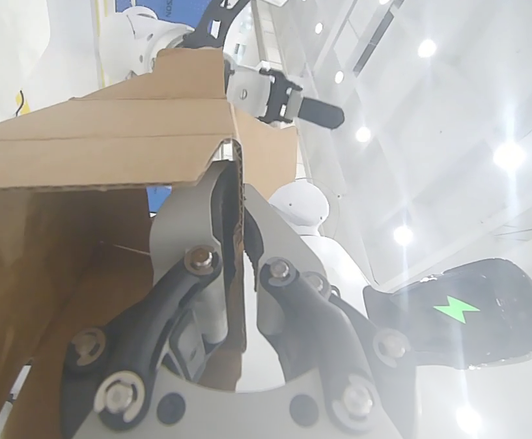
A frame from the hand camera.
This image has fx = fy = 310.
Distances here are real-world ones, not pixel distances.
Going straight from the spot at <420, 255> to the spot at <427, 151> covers 148 centimetres.
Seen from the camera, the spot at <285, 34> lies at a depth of 669 centimetres.
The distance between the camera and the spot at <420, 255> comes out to 468 centimetres.
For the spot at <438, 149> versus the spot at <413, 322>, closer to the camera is the spot at <413, 322>.
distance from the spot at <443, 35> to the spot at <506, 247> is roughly 286 centimetres
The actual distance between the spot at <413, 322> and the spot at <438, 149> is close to 449 centimetres.
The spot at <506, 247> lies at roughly 374 centimetres from the camera.
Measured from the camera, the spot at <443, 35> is 410 centimetres away.
